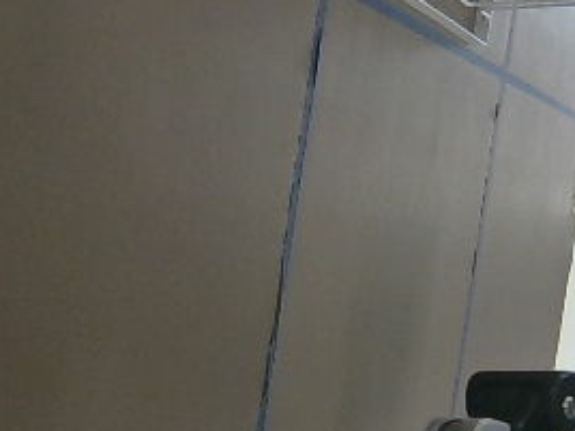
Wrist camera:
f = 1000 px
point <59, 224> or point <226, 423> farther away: point <226, 423>
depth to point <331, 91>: 70.3 centimeters
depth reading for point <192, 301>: 58.5 centimeters
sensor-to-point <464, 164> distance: 96.3 centimeters
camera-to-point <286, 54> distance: 64.2 centimeters
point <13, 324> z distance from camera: 45.6 centimeters
